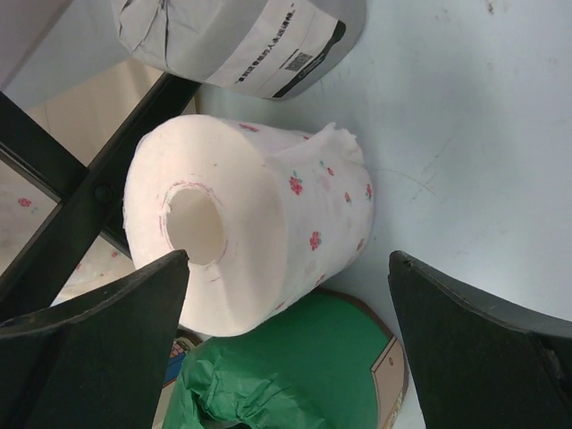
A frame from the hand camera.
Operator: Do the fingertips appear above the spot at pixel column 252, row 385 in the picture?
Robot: Yes.
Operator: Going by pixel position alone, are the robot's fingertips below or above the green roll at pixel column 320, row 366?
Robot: In the photo, the robot's fingertips are above the green roll at pixel column 320, row 366.
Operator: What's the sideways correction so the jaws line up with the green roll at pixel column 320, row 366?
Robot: About 1.6 centimeters to the right.
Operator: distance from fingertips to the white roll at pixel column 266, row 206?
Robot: 2.3 centimeters.
